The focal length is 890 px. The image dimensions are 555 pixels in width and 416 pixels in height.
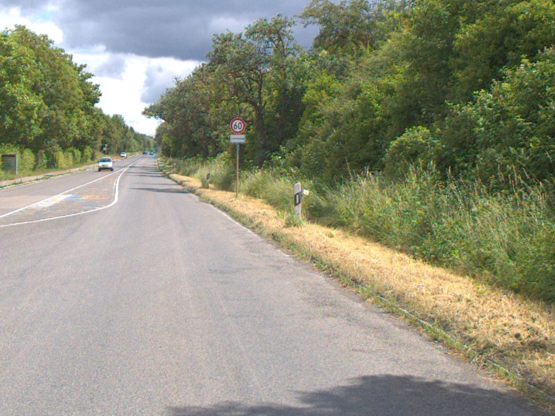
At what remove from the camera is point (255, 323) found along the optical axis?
872 centimetres

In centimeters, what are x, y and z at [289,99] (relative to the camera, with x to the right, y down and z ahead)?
(60, -525, 4537)

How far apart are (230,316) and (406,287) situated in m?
2.25

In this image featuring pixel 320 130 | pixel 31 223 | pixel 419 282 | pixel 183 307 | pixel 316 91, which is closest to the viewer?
pixel 183 307

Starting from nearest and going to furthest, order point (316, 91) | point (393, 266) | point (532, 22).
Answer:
point (393, 266) < point (532, 22) < point (316, 91)

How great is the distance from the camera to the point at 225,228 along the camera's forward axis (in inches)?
808

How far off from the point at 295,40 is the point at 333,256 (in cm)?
3168

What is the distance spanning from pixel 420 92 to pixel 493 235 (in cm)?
1218

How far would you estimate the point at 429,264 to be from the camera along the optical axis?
1354 centimetres

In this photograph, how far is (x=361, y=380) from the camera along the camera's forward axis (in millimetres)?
6553

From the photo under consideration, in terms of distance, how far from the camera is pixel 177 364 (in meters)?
6.78

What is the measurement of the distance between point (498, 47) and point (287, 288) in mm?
11807

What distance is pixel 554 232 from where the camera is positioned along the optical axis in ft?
36.1

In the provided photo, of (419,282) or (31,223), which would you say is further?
(31,223)

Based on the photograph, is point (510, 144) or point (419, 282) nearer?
point (419, 282)

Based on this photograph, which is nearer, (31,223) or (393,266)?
(393,266)

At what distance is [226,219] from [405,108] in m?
5.73

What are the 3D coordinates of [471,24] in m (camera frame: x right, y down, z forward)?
(4.80, -4.36, 22.56)

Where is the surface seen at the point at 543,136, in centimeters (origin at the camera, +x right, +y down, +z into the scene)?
(419, -109, 1459)

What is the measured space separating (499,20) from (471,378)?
47.8 feet

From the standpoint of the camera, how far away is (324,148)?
3220cm

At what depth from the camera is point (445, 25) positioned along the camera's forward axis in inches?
885

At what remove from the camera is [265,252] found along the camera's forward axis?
50.4ft
